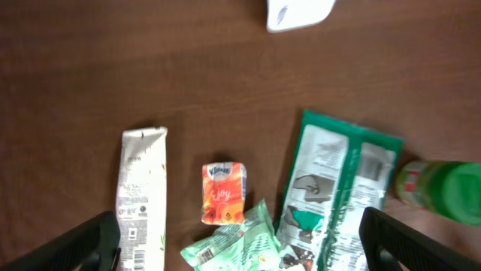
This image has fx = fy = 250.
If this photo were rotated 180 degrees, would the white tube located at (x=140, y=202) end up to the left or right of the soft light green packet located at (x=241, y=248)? right
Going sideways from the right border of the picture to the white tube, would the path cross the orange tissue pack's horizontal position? yes
